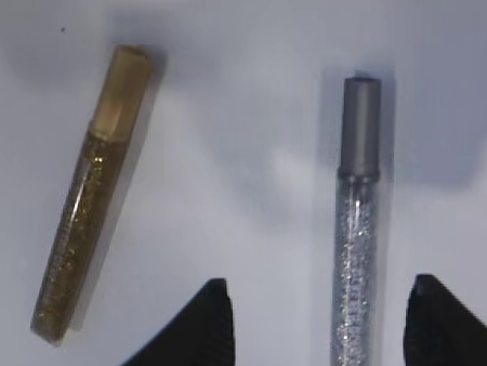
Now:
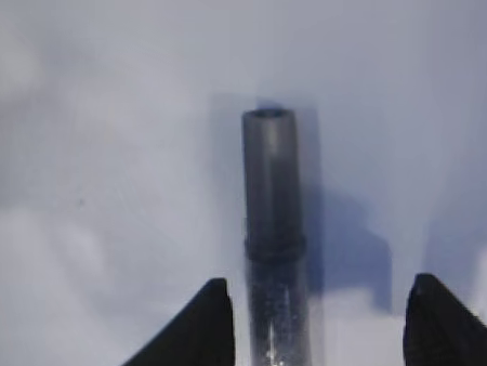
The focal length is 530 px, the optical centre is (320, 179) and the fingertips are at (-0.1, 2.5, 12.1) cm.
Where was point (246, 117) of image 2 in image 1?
[347, 80]
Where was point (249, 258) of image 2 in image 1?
[340, 179]
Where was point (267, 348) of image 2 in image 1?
[346, 243]
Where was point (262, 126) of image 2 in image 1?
[358, 87]
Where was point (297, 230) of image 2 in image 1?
[375, 162]
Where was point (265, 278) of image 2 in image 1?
[349, 195]
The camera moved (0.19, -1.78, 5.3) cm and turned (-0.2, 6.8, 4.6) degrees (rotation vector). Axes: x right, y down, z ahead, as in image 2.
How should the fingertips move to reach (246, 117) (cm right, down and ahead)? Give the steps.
Match in image 1: (347, 80)
Lens distortion: small
With the camera's turn undone = (347, 80) rotated by (0.2, -6.8, -4.6) degrees = (276, 79)
Disparity in y = 79 − 117 = -38 px
Pixels from centre = 79 − 179 = -100 px
Depth = (focal length × move down − pixels from centre × move ahead) ÷ disparity = (530 × (-1.78) − (-100) × 5.3) ÷ (-38) = (-943.4 − (-530)) ÷ (-38) = -413.4 ÷ (-38) = 10.9 cm
Right of the camera = (x − centre x) × depth ÷ focal length = (246 − 320) × 10.9 ÷ 530 = -1.5 cm
Down from the camera = (y − centre y) × depth ÷ focal length = (117 − 179) × 10.9 ÷ 530 = -1.3 cm
Offset = (right, down, depth) − fingertips = (-1.5, -1.3, 10.9) − (-0.1, 2.5, 12.1) = (-1.4, -3.8, -1.2) cm
Between the fingers? no
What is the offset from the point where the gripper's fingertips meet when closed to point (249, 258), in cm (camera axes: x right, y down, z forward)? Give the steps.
Match in image 1: (340, 179)
Lens distortion: small
With the camera's turn undone = (340, 179) rotated by (0.2, -6.8, -4.6) degrees = (277, 178)
Disparity in y = 178 − 258 = -80 px
Pixels from centre = 178 − 179 = -1 px
Depth = (focal length × move down − pixels from centre × move ahead) ÷ disparity = (530 × (-1.78) − (-1) × 5.3) ÷ (-80) = (-943.4 − (-5.3)) ÷ (-80) = -938.1 ÷ (-80) = 11.7 cm
Right of the camera = (x − centre x) × depth ÷ focal length = (249 − 320) × 11.7 ÷ 530 = -1.6 cm
Down from the camera = (y − centre y) × depth ÷ focal length = (258 − 179) × 11.7 ÷ 530 = 1.7 cm
Offset = (right, down, depth) − fingertips = (-1.6, 1.7, 11.7) − (-0.1, 2.5, 12.1) = (-1.5, -0.8, -0.4) cm
Between the fingers? yes
